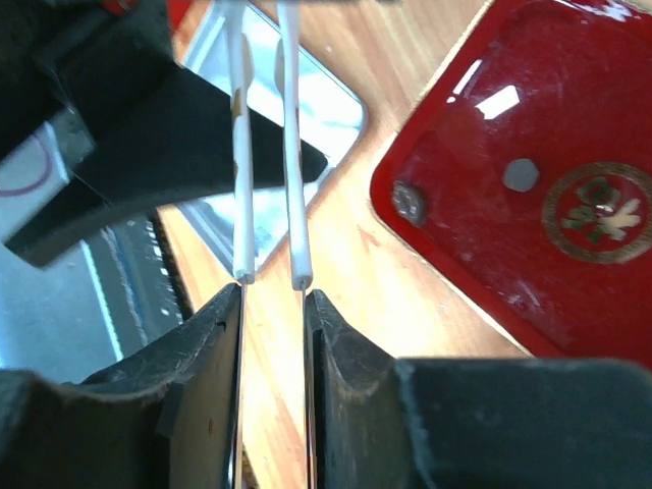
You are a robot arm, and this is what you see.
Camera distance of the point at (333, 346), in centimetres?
9.1 cm.
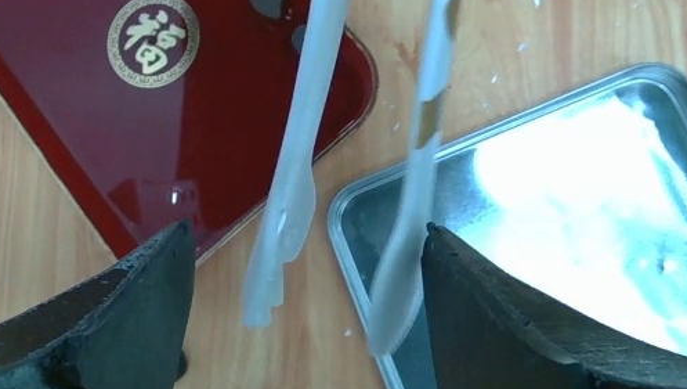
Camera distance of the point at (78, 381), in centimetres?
7.3 cm.
